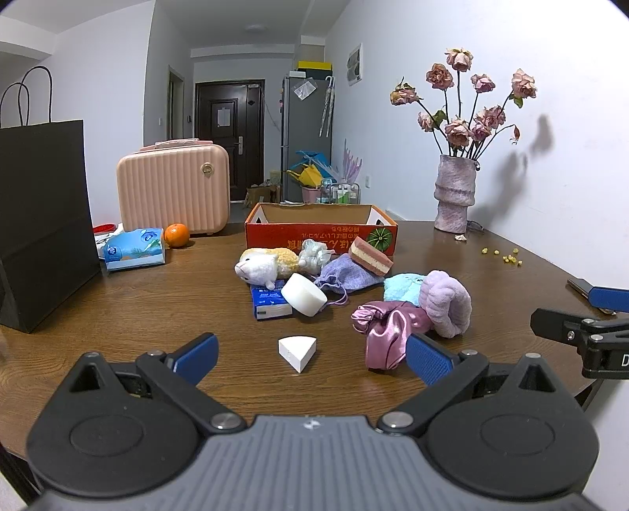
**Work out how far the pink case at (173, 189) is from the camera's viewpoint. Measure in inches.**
26.4 inches.

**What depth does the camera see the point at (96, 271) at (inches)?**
19.7 inches.

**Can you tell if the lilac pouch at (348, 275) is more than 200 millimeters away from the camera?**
Yes.

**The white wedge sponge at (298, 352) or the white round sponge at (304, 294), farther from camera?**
The white round sponge.

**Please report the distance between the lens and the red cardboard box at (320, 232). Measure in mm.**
614 millimeters.

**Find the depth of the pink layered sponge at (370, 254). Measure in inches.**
19.1 inches.

